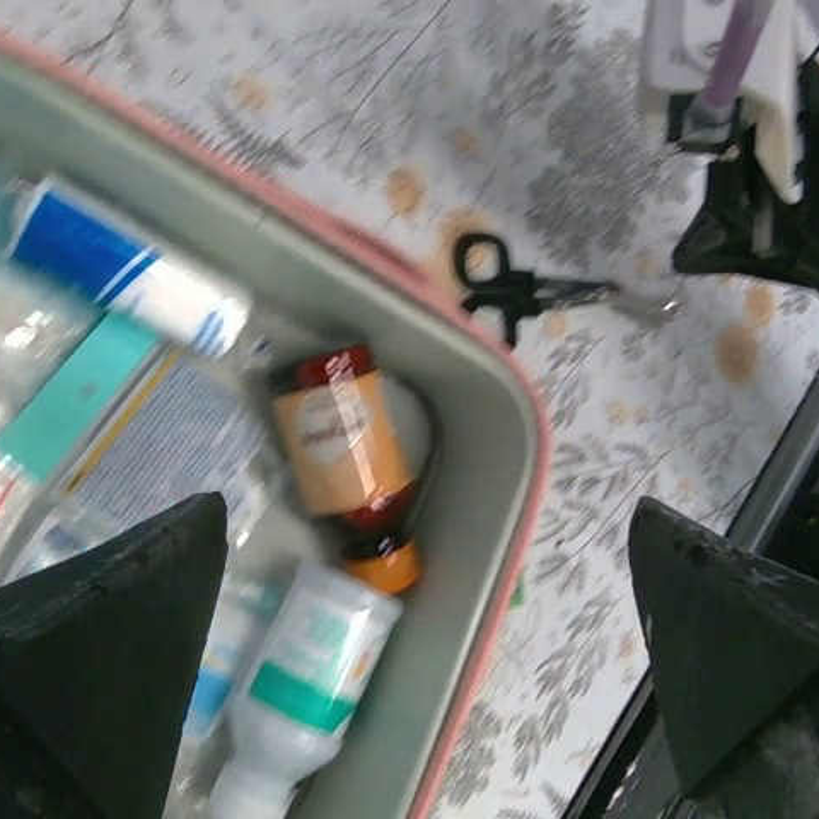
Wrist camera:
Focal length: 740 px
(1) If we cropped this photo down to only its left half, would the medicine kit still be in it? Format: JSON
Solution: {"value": "yes"}
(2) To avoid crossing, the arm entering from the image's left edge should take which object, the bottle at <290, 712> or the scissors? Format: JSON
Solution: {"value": "the bottle"}
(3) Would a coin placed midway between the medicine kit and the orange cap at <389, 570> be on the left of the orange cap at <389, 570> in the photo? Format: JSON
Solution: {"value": "yes"}
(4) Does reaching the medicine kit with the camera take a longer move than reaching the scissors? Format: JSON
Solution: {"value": "no"}
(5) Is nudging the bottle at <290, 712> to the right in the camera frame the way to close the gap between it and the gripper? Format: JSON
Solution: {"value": "yes"}
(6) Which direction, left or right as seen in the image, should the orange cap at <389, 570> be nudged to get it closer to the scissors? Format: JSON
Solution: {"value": "right"}
